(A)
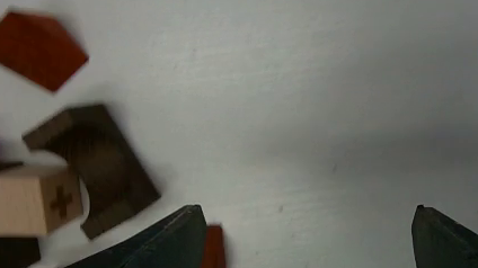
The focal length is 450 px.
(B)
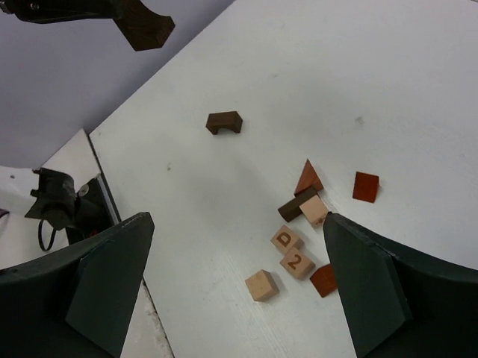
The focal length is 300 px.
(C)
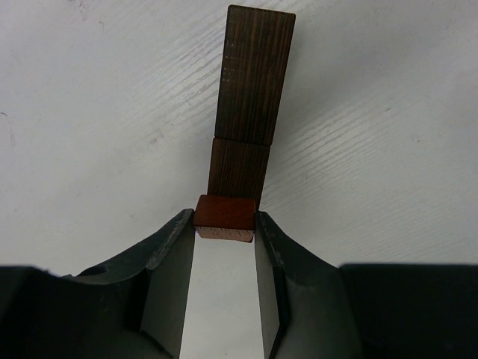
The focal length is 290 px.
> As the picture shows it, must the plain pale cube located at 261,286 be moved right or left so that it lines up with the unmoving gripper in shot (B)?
Left.
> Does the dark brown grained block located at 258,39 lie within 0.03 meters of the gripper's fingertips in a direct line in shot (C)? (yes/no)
No.
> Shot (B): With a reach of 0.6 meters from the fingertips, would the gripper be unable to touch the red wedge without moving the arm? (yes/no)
No.
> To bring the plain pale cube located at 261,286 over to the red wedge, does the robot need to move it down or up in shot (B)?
Up.
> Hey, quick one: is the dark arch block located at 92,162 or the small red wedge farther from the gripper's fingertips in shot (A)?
The dark arch block.
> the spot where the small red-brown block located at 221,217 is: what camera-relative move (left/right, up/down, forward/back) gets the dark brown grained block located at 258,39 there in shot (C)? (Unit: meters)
Left 0.017 meters, down 0.080 meters and forward 0.017 meters.
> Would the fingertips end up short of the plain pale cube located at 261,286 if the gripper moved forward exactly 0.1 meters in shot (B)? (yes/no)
No.
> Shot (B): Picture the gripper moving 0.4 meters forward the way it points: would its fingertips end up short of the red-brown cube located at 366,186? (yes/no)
No.
